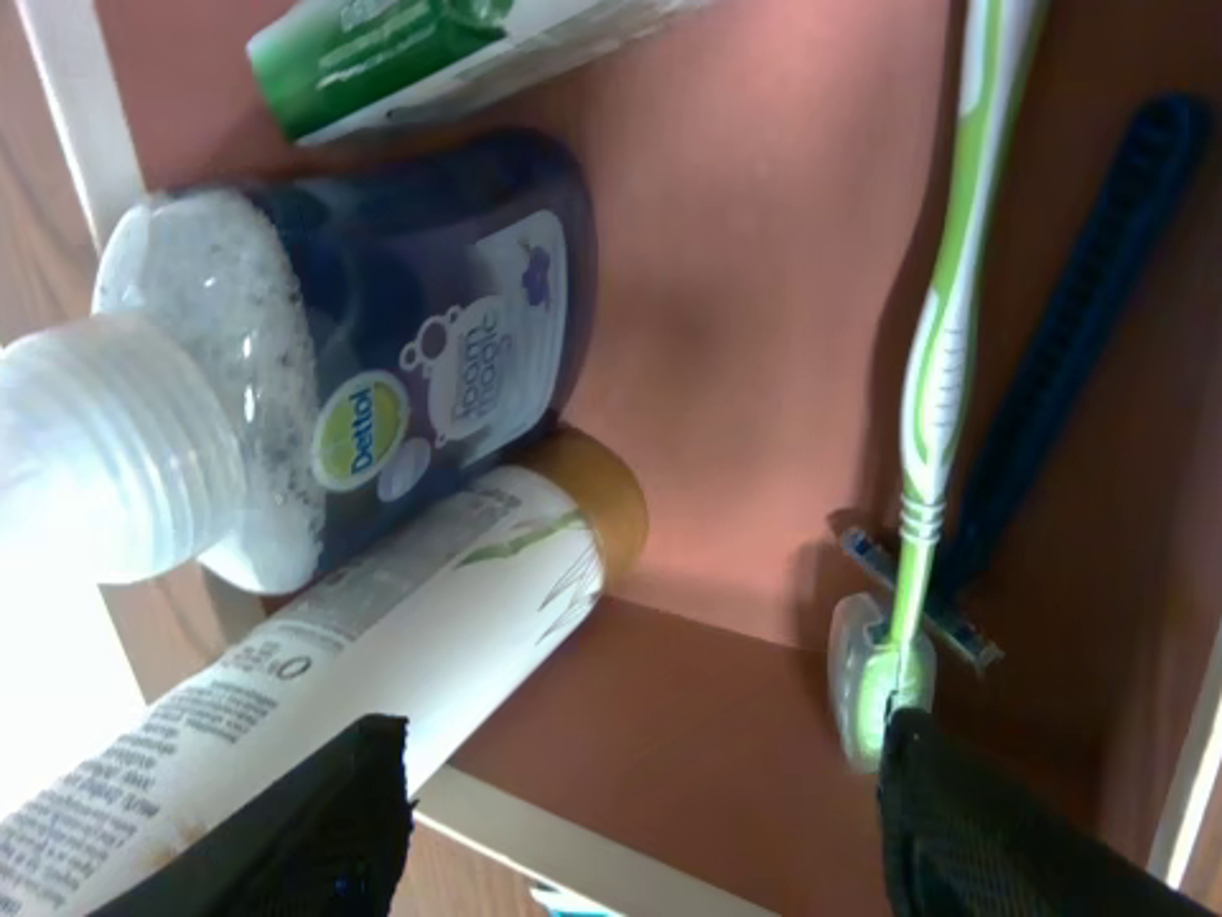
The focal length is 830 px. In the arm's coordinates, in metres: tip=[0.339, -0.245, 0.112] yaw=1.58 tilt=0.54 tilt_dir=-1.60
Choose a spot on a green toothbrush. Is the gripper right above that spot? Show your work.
Green toothbrush: at (1001, 77)
Going straight down, the gripper lands at: (891, 420)
Error right in the image ≈ 0.012 m
Error up in the image ≈ 0.072 m
Image right, in the arm's axes = (cos(yaw), sin(yaw)) = (cos(1.58), sin(1.58)) = (-0.009, 1.000)
Image up, in the arm's axes = (-sin(yaw), cos(yaw)) = (-1.000, -0.009)
Move = error right × image right + error up × image up = 0.012 × (-0.009, 1.000) + 0.072 × (-1.000, -0.009) = (-0.072, 0.011) m
Goal = tip + move = (0.339, -0.245) + (-0.072, 0.011) = (0.267, -0.234) m
Distance to move = √((-0.072)² + 0.011²) = 0.073 m
Lined up (within 0.02 m)? 0.073 ≥ 0.02, so no
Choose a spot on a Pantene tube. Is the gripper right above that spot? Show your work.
Pantene tube: at (411, 640)
Going straight down, the gripper lands at: (891, 420)
Error right in the image ≈ -0.066 m
Error up in the image ≈ -0.030 m
Image right, in the arm's axes = (cos(yaw), sin(yaw)) = (cos(1.58), sin(1.58)) = (-0.009, 1.000)
Image up, in the arm's axes = (-sin(yaw), cos(yaw)) = (-1.000, -0.009)
Move = error right × image right + error up × image up = -0.066 × (-0.009, 1.000) + (-0.030) × (-1.000, -0.009) = (0.031, -0.066) m
Goal = tip + move = (0.339, -0.245) + (0.031, -0.066) = (0.370, -0.311) m
Distance to move = √(0.031² + (-0.066)²) = 0.073 m
Lined up (within 0.02 m)? 0.073 ≥ 0.02, so no
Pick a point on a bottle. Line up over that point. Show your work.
Bottle: at (327, 345)
Going straight down, the gripper lands at: (891, 420)
Error right in the image ≈ -0.074 m
Error up in the image ≈ 0.030 m
Image right, in the arm's axes = (cos(yaw), sin(yaw)) = (cos(1.58), sin(1.58)) = (-0.009, 1.000)
Image up, in the arm's axes = (-sin(yaw), cos(yaw)) = (-1.000, -0.009)
Move = error right × image right + error up × image up = -0.074 × (-0.009, 1.000) + 0.030 × (-1.000, -0.009) = (-0.029, -0.074) m
Goal = tip + move = (0.339, -0.245) + (-0.029, -0.074) = (0.310, -0.319) m
Distance to move = √((-0.029)² + (-0.074)²) = 0.079 m
Lined up to begin with (within 0.02 m)? 0.079 ≥ 0.02, so no
